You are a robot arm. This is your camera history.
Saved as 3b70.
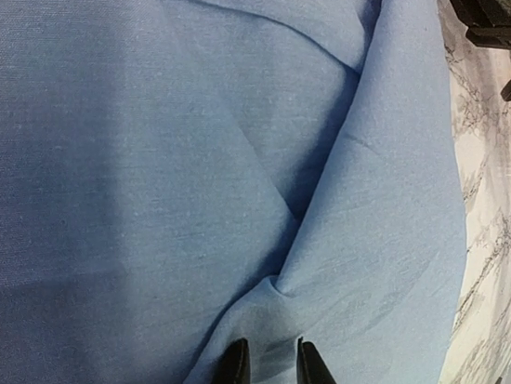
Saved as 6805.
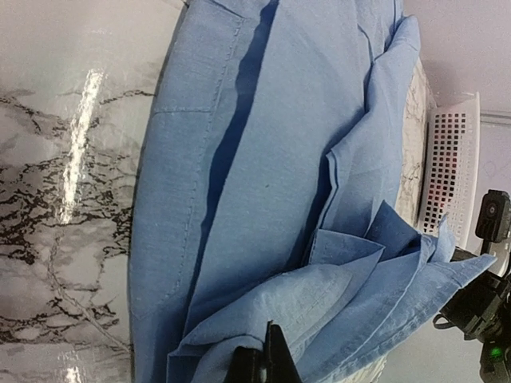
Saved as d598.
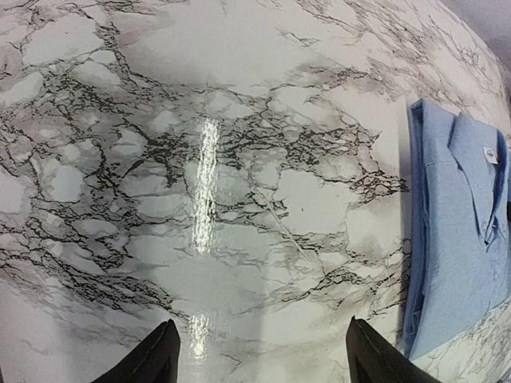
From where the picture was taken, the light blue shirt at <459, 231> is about 18.6 centimeters away.
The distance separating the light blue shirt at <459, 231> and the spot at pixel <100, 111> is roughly 28.0 centimeters.
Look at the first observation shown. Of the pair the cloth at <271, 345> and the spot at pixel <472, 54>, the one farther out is the spot at pixel <472, 54>.
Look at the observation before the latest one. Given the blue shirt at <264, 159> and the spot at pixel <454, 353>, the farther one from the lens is the spot at pixel <454, 353>.
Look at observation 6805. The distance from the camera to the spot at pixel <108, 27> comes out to 7.1 centimeters.
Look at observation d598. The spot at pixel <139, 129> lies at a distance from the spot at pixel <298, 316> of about 15.6 centimeters.
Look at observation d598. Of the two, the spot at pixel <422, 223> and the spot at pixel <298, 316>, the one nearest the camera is the spot at pixel <298, 316>.
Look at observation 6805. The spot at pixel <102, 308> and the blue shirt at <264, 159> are 9.1 centimeters apart.
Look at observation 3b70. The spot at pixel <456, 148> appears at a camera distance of 18.0 centimeters.
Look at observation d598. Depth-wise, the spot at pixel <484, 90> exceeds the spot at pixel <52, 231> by 18.2 centimeters.
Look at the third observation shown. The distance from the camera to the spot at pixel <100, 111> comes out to 13.3 centimeters.
